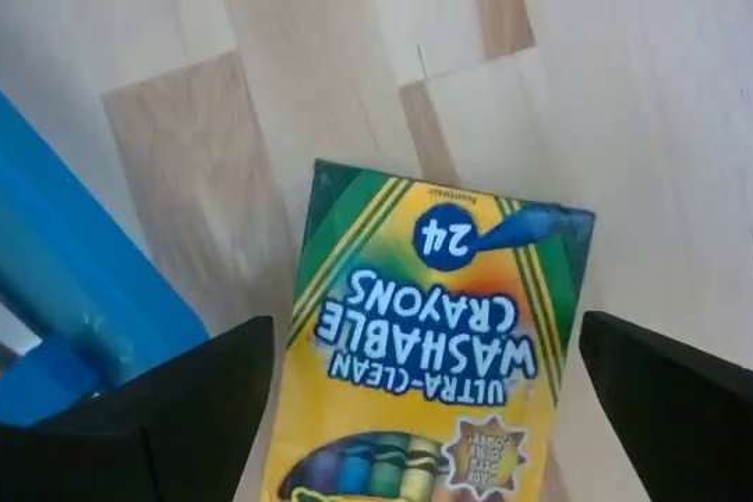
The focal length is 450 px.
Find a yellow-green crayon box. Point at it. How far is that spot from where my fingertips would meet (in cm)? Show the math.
Where the fingertips would meet: at (428, 334), depth ≈ 11.0 cm
Yellow-green crayon box: at (442, 267), depth ≈ 11.1 cm
Forward = object depth − fingertip depth = 11.1 − 11.0 = 0.1 cm
Right of the fingertips ≈ 0.4 cm
Down from the fingertips ≈ -1.6 cm
Distance = √(forward² + right² + down²) = √(0.1² + 0.4² + (-1.6)²) = 1.7 cm
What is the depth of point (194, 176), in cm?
14.4
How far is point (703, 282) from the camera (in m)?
0.141
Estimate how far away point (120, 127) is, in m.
0.144
